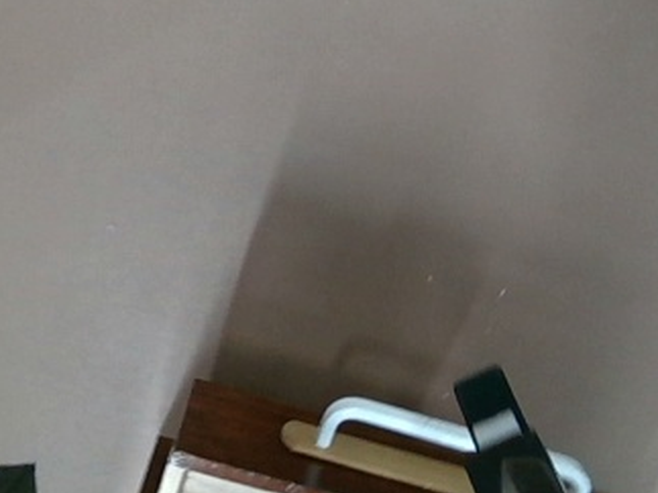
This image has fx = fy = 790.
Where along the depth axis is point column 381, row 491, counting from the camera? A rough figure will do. About 456 millimeters from the camera.
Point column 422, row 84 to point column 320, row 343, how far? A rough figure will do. About 213 millimeters apart.
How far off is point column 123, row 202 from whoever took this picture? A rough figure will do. It's 569 millimeters away.
